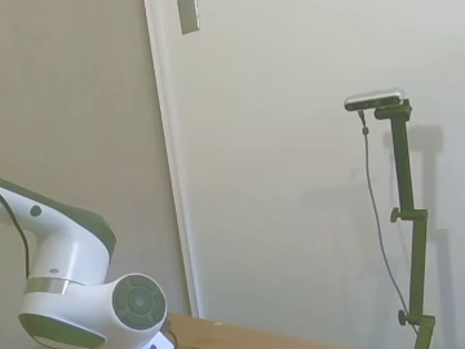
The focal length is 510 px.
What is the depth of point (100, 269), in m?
0.654
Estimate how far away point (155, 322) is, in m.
0.615
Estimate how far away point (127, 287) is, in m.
0.606
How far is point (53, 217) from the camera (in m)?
0.626
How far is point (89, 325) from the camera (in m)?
0.612
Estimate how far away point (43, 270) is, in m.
0.626
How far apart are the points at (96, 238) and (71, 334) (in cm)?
12.6
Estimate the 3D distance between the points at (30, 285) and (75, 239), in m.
0.078
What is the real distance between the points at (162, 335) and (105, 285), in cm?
17.6
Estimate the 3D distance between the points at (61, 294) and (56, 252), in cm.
5.7
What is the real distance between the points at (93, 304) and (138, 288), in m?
0.056
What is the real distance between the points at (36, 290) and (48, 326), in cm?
4.7
